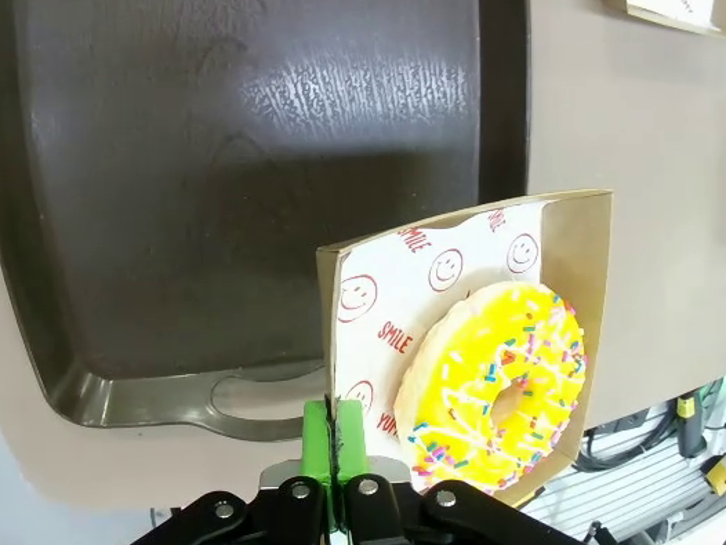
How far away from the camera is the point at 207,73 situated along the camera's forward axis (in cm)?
23.1

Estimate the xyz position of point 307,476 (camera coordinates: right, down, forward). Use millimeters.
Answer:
(-12, 45, 104)

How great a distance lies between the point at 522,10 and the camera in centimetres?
22.7

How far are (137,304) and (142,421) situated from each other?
0.071 m

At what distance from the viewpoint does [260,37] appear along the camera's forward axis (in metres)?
0.230

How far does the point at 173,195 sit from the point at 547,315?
192 millimetres

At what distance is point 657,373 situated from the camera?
1.321ft

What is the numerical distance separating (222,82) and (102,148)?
72mm

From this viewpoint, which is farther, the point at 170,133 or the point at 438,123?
the point at 438,123

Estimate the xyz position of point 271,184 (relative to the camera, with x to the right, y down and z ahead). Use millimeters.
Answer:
(-48, -47, 259)

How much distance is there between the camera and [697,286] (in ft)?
1.239

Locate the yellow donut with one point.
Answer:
(500,381)

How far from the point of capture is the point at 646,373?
15.67 inches

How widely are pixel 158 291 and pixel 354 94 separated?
0.503 feet

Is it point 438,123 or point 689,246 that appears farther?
point 689,246

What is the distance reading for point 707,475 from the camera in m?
0.784

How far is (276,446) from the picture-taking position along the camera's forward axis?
32.7 cm

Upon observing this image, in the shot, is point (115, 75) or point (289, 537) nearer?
point (289, 537)
